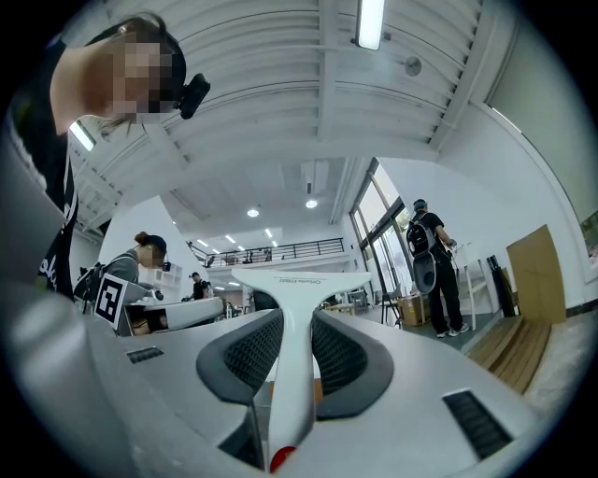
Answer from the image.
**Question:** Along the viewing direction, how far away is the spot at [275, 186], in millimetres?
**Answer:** 5978 millimetres

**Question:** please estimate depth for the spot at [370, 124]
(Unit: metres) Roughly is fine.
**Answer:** 1.40 metres

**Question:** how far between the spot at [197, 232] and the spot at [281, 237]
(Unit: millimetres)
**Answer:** 5077 millimetres

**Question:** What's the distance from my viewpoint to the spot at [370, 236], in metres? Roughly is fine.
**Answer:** 4.87 metres

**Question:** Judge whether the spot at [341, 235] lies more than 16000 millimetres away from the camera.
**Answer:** no

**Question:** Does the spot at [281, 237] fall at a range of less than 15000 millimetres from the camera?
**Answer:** yes

